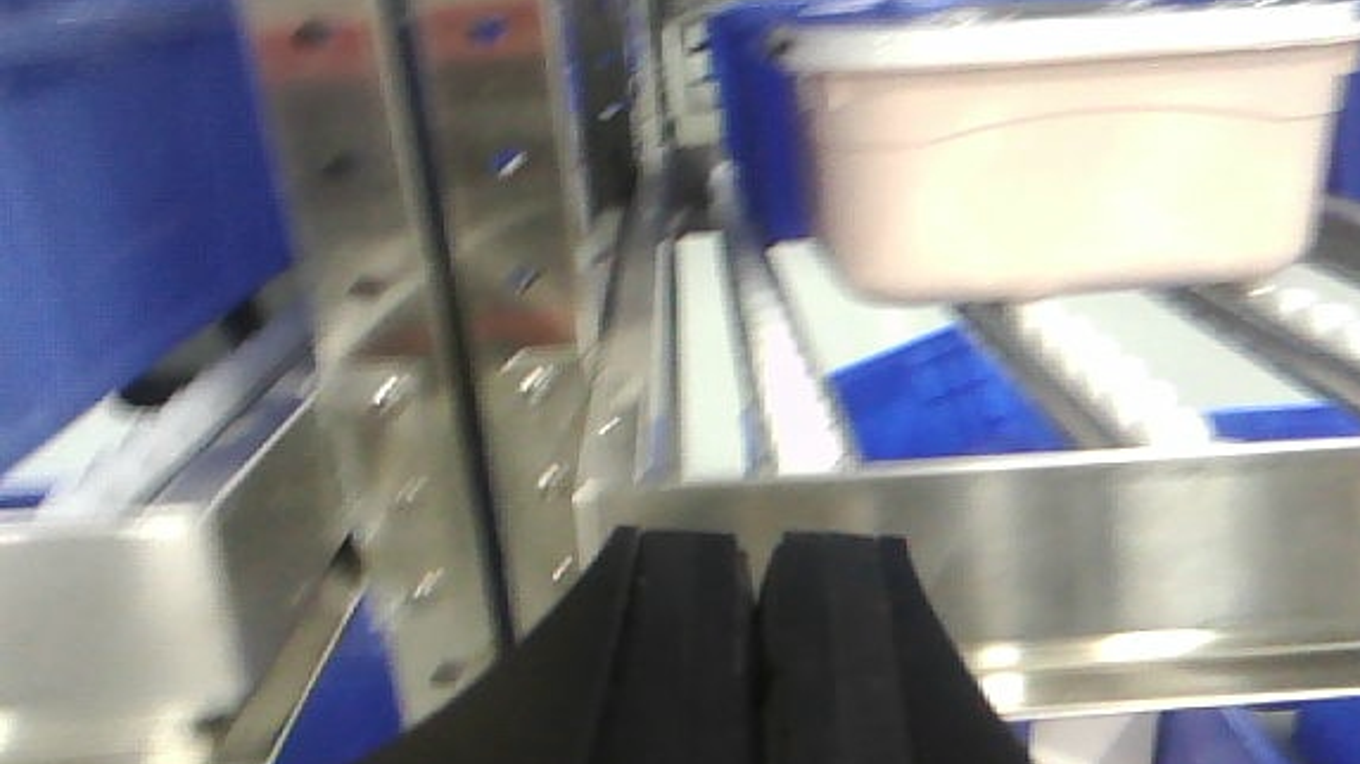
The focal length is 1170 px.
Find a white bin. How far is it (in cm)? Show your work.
Position in the image: (1069, 141)
Edges: (809, 168), (1332, 131)
Span in the image = sqrt((1332 - 809)^2 + (168 - 131)^2) = 524 px
True span: about 29.8 cm
Distance = focal length * true span / span in the image = 1170 * 29.8 / 524 = 66.5 cm
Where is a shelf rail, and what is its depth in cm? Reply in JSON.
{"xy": [1235, 535], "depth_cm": 38.8}
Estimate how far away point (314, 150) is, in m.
0.436
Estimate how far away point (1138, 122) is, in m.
0.648
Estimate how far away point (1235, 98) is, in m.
0.650
